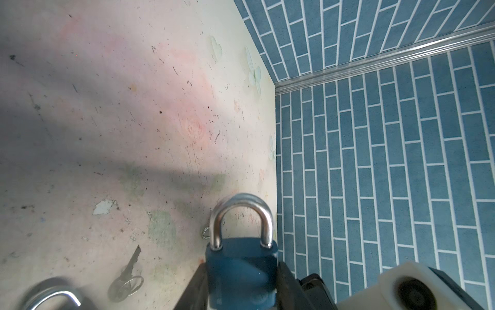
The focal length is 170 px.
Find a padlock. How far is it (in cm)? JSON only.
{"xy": [241, 260], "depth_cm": 8.3}
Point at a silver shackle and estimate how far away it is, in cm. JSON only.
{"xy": [220, 208], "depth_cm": 8.4}
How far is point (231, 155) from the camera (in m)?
0.333
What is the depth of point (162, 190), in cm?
19.2
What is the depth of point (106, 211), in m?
0.142
